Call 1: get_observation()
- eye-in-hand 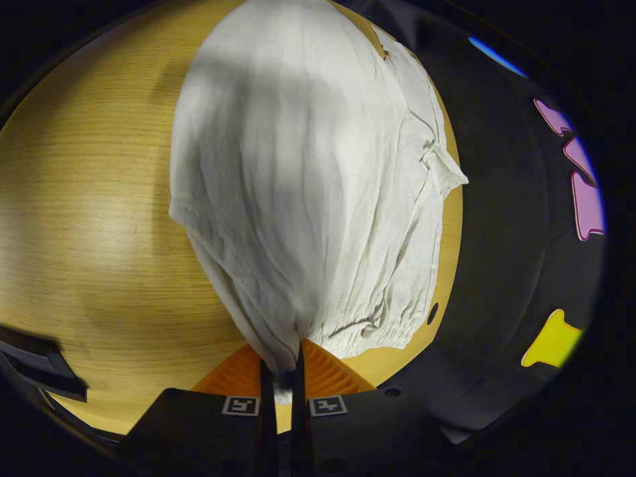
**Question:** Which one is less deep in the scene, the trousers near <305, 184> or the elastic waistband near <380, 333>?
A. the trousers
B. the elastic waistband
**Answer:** A. the trousers

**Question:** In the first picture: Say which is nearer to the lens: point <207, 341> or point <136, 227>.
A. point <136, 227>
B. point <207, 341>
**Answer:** A. point <136, 227>

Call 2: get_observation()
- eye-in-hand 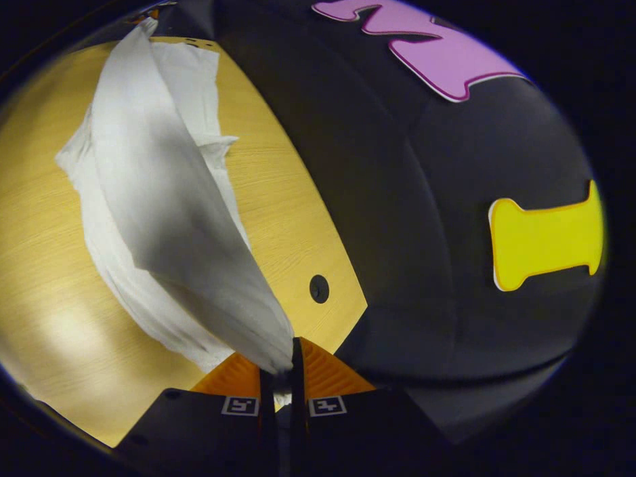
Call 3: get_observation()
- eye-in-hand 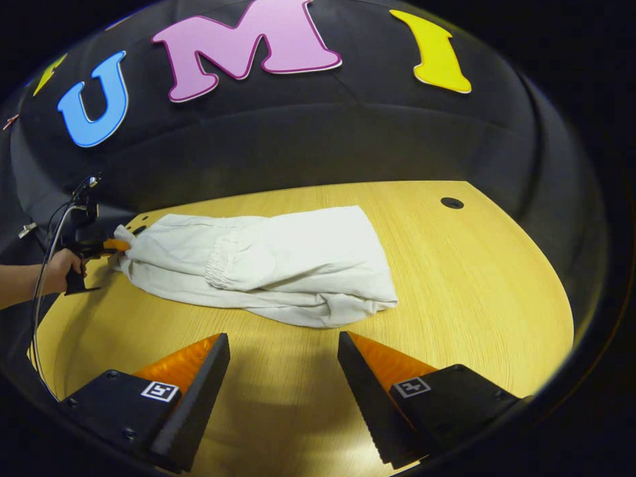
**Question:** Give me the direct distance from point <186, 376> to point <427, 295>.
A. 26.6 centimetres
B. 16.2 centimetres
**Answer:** A. 26.6 centimetres

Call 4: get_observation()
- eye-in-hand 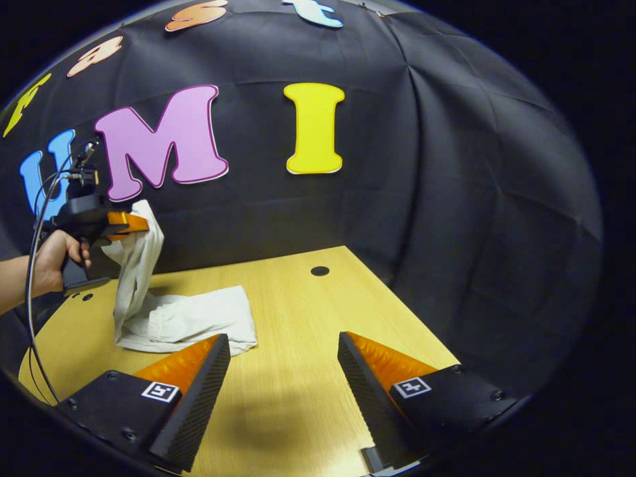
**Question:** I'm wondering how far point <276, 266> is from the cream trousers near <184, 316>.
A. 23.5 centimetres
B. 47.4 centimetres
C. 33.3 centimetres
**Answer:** C. 33.3 centimetres

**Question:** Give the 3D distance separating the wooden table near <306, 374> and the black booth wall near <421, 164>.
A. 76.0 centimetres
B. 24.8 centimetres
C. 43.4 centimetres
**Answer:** A. 76.0 centimetres

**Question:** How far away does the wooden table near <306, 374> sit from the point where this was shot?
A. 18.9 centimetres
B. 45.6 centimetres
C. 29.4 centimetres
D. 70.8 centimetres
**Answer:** C. 29.4 centimetres

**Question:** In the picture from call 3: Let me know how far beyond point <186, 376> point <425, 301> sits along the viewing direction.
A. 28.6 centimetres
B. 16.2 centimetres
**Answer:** B. 16.2 centimetres

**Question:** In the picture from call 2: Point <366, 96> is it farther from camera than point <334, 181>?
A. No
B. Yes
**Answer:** A. No

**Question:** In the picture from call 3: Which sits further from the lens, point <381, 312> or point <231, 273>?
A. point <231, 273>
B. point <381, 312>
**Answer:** A. point <231, 273>

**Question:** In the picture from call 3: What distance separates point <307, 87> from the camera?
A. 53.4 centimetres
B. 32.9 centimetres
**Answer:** B. 32.9 centimetres

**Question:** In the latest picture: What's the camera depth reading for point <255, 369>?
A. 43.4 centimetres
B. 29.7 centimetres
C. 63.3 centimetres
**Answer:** B. 29.7 centimetres

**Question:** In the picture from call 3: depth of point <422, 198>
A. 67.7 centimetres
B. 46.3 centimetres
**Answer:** B. 46.3 centimetres

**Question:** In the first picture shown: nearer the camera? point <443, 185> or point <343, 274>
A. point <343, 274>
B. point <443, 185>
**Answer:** A. point <343, 274>

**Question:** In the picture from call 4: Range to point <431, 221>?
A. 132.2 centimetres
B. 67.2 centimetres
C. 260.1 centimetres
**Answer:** B. 67.2 centimetres

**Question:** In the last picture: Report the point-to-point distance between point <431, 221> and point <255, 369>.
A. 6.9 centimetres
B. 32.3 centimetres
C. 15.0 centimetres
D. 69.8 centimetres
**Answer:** D. 69.8 centimetres

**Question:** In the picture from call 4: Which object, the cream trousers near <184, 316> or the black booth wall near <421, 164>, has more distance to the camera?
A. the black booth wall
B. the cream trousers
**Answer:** A. the black booth wall

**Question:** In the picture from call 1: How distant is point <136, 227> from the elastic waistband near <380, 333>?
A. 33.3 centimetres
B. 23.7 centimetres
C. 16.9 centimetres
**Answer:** B. 23.7 centimetres

